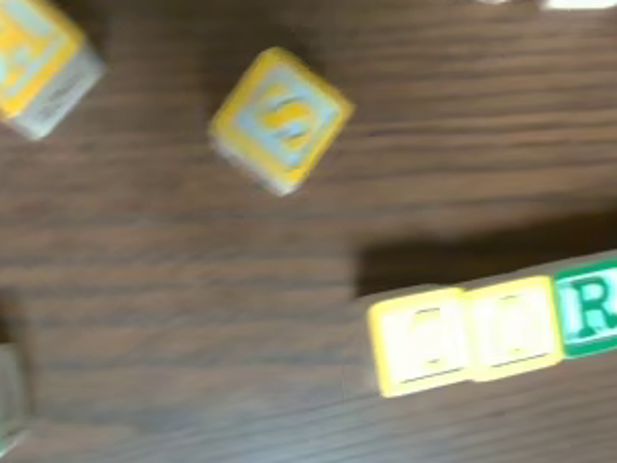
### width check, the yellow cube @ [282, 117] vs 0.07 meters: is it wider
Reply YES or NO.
NO

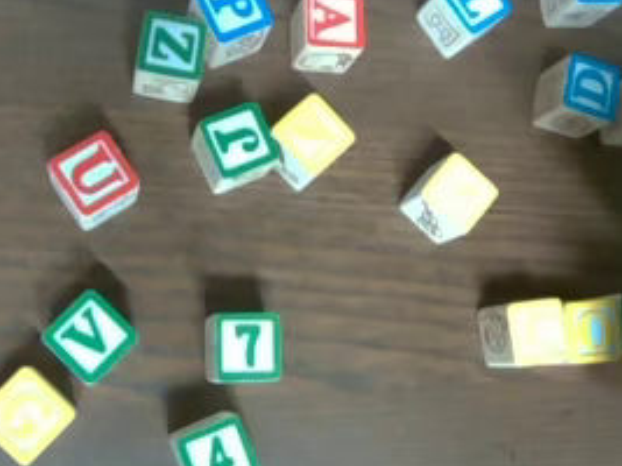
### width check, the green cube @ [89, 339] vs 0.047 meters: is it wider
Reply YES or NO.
NO

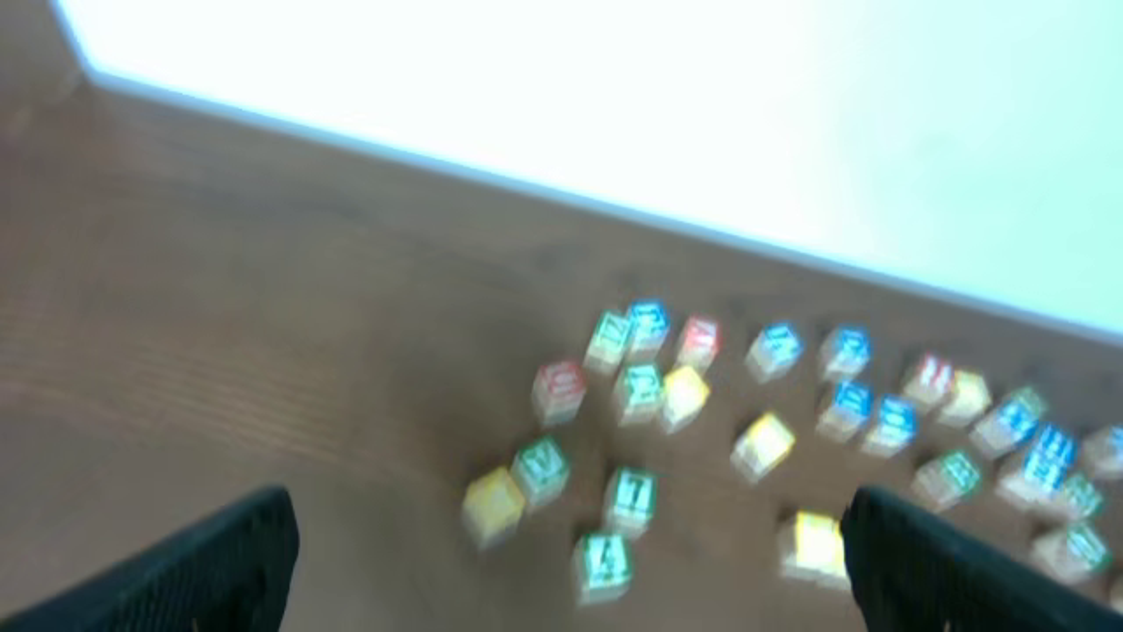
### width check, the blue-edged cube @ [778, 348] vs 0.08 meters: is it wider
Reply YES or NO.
NO

